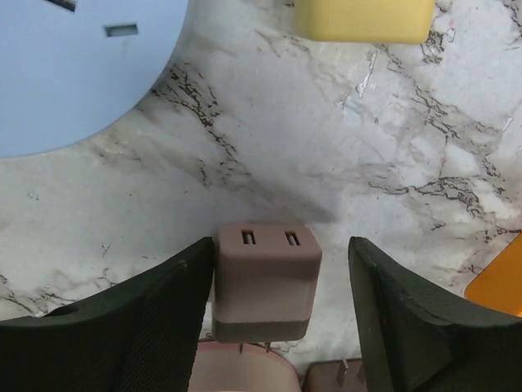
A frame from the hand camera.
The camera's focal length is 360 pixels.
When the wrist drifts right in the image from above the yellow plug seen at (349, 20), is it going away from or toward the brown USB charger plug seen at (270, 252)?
Away from.
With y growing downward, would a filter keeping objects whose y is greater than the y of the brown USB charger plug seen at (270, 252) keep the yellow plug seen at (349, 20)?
No.
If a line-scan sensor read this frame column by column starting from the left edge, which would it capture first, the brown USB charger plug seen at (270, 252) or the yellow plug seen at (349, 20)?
The brown USB charger plug.
